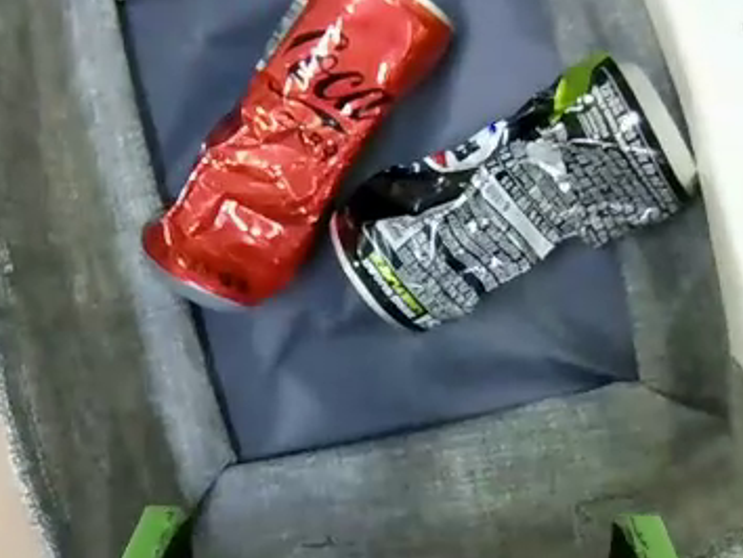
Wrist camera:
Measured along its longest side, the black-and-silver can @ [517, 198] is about 10.8 cm.
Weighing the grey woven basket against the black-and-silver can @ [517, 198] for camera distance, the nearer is the black-and-silver can.
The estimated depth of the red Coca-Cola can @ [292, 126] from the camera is 23.7 cm.
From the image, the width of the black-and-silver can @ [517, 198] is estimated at 4.4 cm.
